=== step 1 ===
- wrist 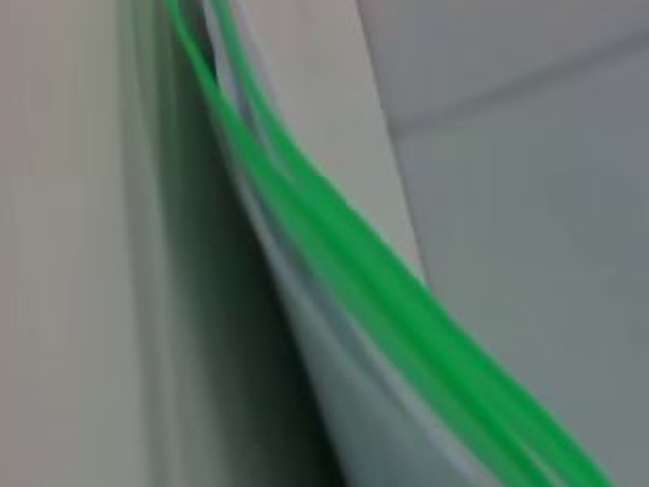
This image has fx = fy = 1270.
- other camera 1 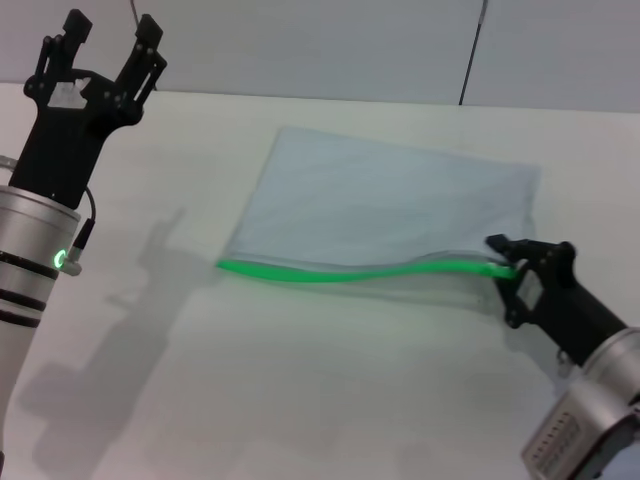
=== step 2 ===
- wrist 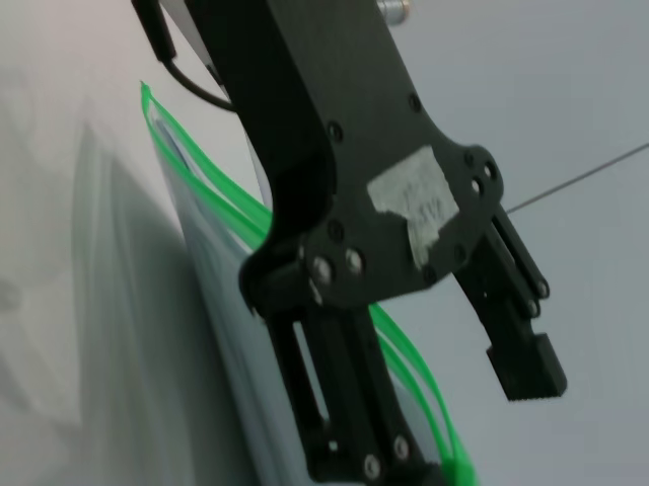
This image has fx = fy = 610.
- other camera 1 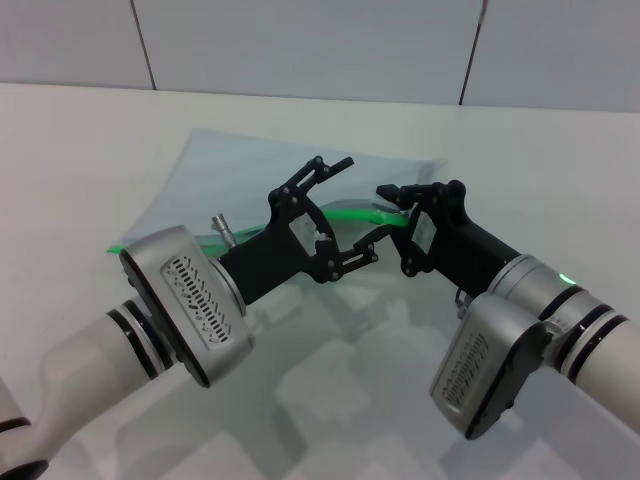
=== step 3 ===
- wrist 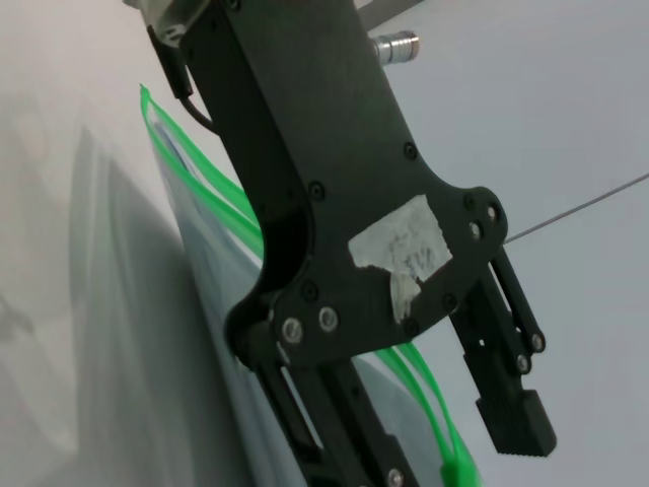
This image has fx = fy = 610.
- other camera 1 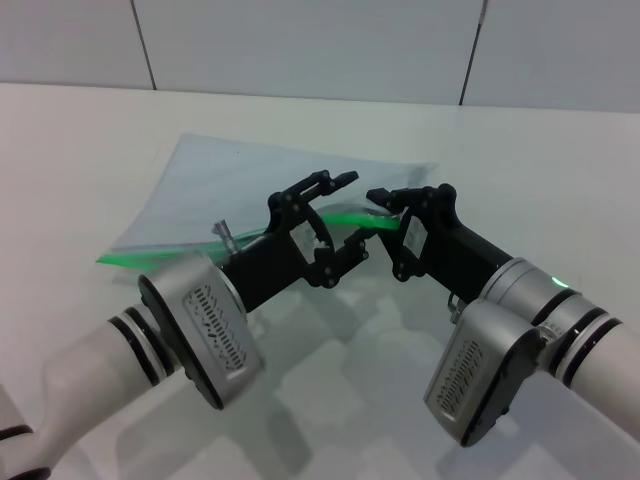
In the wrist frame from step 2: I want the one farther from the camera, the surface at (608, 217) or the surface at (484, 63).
surface at (484, 63)
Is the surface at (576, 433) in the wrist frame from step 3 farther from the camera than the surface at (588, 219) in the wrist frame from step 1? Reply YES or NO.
NO
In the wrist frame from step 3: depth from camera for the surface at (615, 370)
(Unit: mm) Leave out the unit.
459
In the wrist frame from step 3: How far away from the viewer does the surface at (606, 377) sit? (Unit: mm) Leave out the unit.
459
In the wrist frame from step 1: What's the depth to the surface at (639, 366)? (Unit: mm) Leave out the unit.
525
